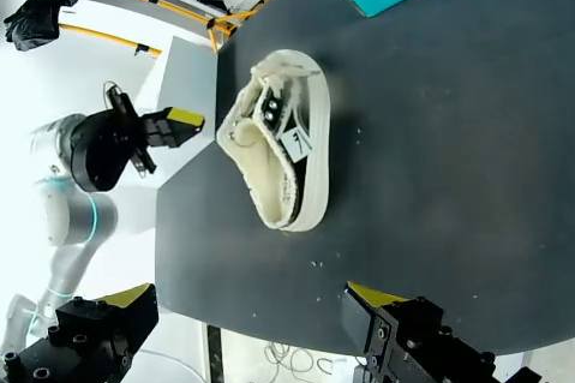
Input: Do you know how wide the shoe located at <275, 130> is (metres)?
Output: 0.136 m
